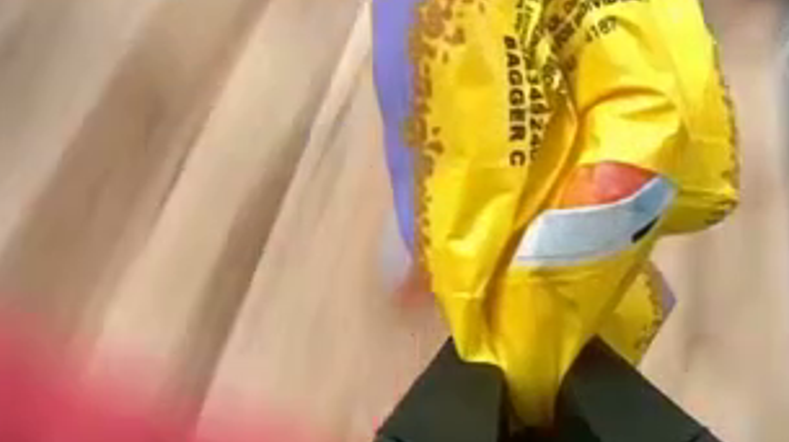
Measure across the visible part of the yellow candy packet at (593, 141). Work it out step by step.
Real size ~ 4.2 cm
Opposite edges: (401, 235), (720, 80)
Size in the image = sqrt((720 - 401)**2 + (235 - 80)**2) = 355 px
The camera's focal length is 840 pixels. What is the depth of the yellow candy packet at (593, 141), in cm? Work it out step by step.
Depth = focal length * real size / size in the image = 840 * 4.2 / 355 = 9.9 cm
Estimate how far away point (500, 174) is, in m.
0.10
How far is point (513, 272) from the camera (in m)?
0.09
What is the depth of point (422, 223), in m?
0.10
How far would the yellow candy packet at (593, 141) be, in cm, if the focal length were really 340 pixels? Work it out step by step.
Depth = focal length * real size / size in the image = 340 * 4.2 / 355 = 4.0 cm
